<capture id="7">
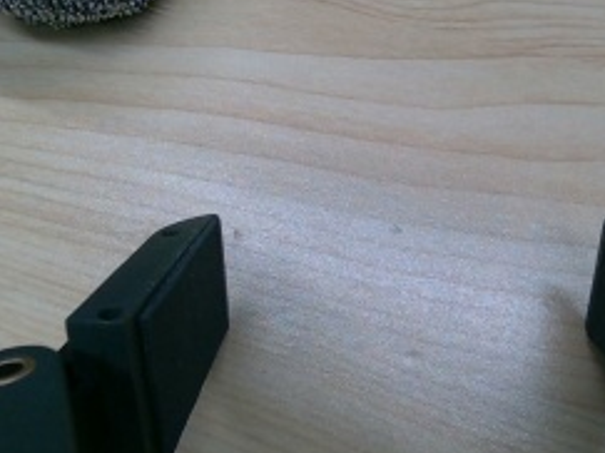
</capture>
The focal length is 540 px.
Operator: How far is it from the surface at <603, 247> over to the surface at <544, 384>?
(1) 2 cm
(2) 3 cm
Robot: (2) 3 cm
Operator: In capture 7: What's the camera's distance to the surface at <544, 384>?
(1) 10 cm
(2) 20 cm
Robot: (1) 10 cm
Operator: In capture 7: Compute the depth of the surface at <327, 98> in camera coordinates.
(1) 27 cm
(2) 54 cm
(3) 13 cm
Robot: (3) 13 cm
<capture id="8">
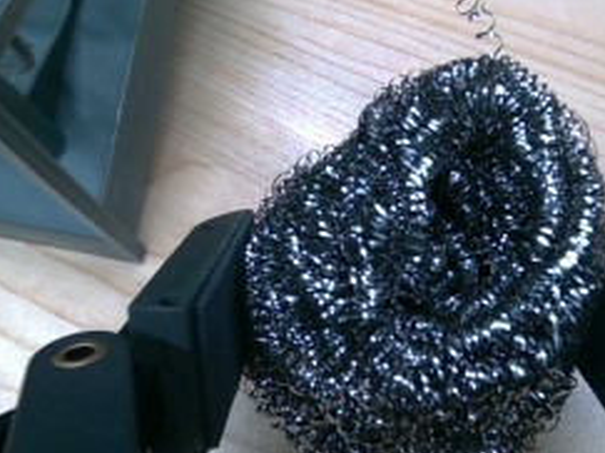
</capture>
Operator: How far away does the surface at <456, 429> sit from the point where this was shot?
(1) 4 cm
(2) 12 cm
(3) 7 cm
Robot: (3) 7 cm
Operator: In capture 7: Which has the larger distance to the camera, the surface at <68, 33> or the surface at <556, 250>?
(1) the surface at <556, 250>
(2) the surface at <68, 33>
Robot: (2) the surface at <68, 33>
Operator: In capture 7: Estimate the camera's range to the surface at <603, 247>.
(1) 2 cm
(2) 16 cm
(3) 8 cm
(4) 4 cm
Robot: (3) 8 cm
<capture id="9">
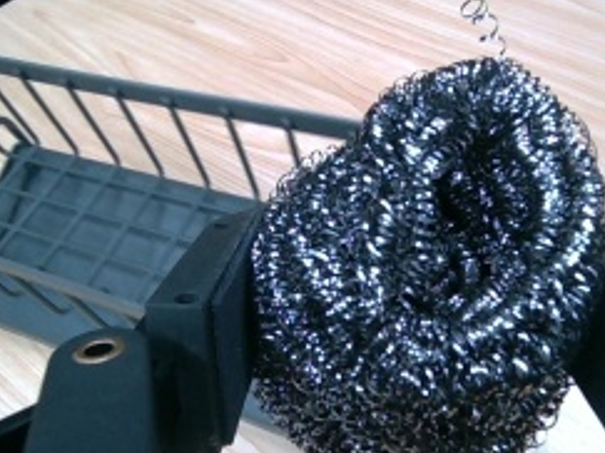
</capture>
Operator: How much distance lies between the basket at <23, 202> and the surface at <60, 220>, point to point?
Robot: 3 cm
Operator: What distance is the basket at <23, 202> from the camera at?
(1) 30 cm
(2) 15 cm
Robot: (1) 30 cm
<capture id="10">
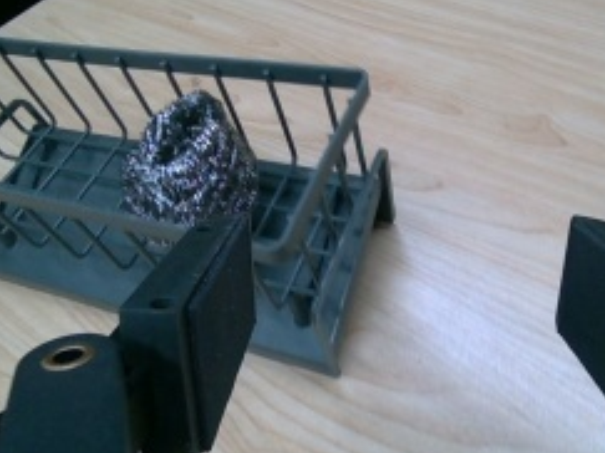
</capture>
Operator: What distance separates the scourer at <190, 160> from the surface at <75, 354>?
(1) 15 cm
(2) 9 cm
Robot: (1) 15 cm
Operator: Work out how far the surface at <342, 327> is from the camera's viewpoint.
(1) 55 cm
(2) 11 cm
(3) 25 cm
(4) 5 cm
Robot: (3) 25 cm
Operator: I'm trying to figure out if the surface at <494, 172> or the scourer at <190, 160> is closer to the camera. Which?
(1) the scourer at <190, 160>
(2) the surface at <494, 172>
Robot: (1) the scourer at <190, 160>
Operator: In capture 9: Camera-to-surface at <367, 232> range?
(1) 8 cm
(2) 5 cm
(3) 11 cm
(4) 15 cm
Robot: (1) 8 cm
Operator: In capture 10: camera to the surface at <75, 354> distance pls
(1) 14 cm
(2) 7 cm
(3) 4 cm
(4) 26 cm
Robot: (2) 7 cm
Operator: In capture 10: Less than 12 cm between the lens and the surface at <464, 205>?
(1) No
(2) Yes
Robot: (1) No
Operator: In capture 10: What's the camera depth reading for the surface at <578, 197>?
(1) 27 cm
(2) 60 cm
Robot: (1) 27 cm
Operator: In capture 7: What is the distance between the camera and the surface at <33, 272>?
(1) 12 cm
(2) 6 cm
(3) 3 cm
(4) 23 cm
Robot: (1) 12 cm
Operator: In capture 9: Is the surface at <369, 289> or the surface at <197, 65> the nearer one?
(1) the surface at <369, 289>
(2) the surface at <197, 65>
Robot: (1) the surface at <369, 289>
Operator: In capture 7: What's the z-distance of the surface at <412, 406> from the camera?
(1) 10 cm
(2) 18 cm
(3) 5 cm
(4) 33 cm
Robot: (1) 10 cm
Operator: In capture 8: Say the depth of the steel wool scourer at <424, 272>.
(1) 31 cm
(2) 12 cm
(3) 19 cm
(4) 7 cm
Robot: (4) 7 cm
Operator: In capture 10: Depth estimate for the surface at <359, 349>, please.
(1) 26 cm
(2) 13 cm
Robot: (1) 26 cm
